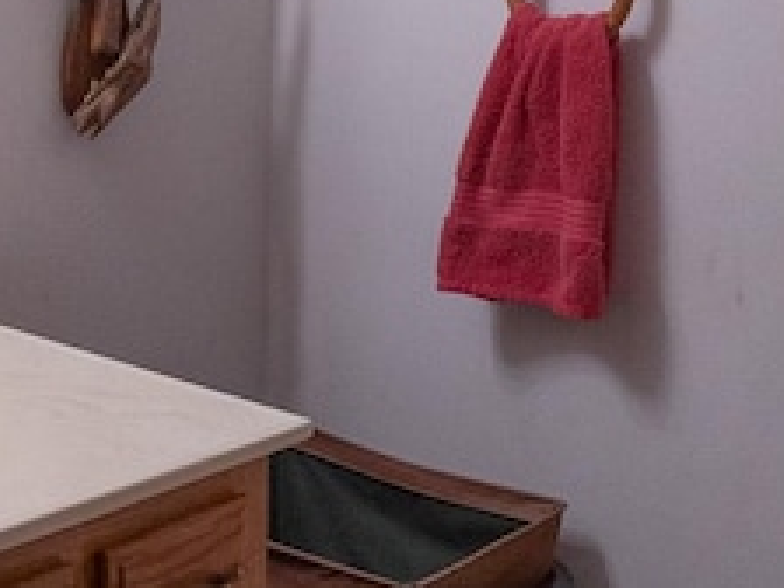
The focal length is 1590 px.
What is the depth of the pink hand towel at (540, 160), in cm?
183.4
